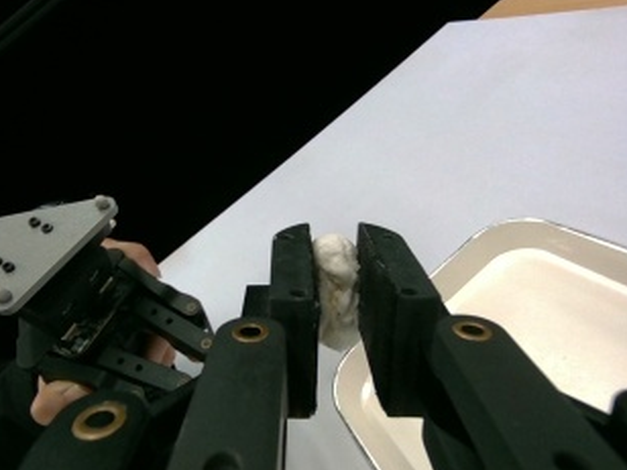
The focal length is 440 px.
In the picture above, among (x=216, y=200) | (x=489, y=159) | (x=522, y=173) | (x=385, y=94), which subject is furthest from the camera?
(x=216, y=200)

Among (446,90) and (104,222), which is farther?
(446,90)

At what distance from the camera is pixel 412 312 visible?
0.08 metres

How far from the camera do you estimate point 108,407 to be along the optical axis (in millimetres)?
59

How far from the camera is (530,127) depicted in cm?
33.6

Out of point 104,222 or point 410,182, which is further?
point 410,182

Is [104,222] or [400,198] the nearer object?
[104,222]

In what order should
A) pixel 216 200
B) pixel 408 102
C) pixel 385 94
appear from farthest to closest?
pixel 216 200 → pixel 385 94 → pixel 408 102

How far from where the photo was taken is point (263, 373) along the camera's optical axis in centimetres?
6.4

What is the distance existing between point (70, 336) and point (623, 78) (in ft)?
1.26

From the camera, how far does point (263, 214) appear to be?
1.610 feet

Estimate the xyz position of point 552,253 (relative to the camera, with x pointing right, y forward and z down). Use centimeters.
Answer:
(12.9, 24.3, 1.0)

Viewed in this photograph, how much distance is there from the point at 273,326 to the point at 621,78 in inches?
13.88

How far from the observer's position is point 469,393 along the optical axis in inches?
2.43

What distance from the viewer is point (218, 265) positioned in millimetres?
466

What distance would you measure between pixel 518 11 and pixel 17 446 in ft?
2.13

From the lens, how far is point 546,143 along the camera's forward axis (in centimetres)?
31.4

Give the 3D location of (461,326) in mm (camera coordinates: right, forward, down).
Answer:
(25, 76, 15)

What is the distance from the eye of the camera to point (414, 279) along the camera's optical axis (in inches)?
3.36

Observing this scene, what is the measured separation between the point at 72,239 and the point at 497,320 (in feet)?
0.69

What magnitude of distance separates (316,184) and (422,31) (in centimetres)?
94.4

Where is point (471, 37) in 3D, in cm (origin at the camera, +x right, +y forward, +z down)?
(18.0, 51.1, -22.6)
